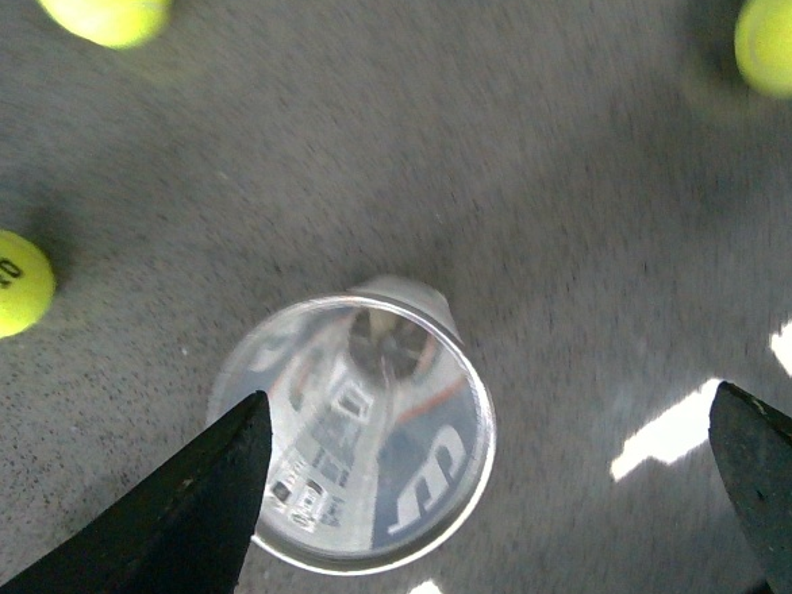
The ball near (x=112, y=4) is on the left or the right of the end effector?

left

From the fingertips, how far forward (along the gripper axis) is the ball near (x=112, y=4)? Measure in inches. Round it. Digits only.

10

